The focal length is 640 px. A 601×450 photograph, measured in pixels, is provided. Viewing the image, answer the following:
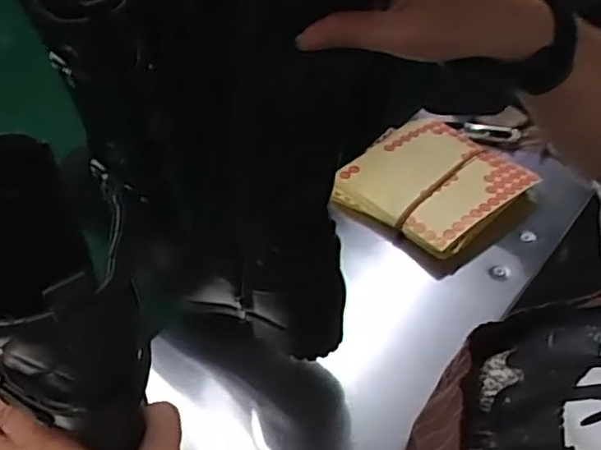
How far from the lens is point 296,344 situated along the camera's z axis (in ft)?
1.676

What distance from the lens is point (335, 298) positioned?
1.649 ft

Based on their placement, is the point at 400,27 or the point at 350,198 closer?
the point at 400,27

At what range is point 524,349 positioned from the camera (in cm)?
32.5

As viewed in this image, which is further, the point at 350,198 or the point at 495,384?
the point at 350,198

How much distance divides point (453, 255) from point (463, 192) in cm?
9.3

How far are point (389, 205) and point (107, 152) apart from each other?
30.2cm

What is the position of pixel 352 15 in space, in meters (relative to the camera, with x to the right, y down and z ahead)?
(0.029, -0.118, 0.359)

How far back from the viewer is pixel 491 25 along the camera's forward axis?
35.9 cm

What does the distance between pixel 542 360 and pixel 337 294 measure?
20.8 cm

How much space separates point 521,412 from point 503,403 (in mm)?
14

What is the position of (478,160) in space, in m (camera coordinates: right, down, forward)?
(0.210, -0.076, 0.754)

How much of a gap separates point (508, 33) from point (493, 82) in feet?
0.163

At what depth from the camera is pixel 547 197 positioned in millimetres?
757

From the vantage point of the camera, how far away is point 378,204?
0.709m

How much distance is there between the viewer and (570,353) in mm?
310

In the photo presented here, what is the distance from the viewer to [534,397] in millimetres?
296

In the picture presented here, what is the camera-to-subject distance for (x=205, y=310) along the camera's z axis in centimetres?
56.8

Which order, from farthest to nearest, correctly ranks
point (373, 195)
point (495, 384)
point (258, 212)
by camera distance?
point (373, 195) > point (258, 212) > point (495, 384)

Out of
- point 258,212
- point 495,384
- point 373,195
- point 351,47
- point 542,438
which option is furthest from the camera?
point 373,195

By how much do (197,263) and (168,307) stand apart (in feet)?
0.230

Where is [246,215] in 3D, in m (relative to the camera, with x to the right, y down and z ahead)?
(-0.041, -0.007, 0.479)

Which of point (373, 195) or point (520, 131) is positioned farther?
point (520, 131)
